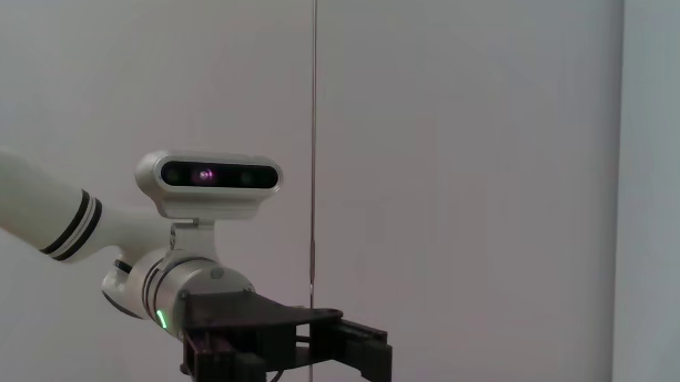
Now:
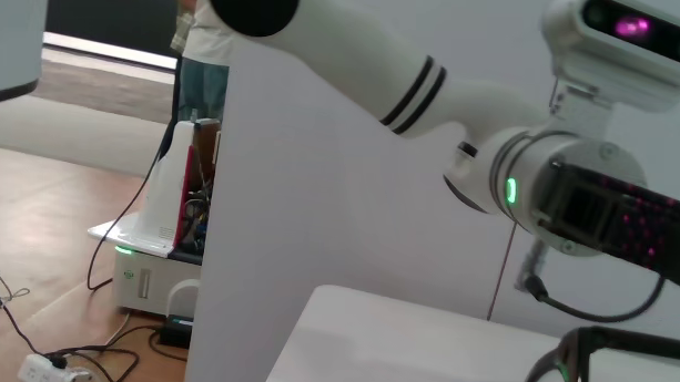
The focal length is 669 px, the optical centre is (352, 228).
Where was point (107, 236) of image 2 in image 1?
out of view
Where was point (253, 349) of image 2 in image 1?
out of view
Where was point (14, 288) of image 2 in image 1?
out of view
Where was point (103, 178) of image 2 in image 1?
out of view
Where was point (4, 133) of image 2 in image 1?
out of view
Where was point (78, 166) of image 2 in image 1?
out of view
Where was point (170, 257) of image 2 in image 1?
out of view
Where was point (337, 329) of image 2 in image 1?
out of view
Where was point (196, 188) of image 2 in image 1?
out of view
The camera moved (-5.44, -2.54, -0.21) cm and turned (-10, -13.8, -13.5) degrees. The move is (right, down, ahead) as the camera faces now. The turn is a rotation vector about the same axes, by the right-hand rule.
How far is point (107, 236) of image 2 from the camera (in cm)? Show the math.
Same point in image 1: out of view, so can't triangulate
Estimated depth ≈ 202.7 cm
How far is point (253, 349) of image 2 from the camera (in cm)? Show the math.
Same point in image 1: out of view, so can't triangulate
Estimated depth ≈ 88.5 cm
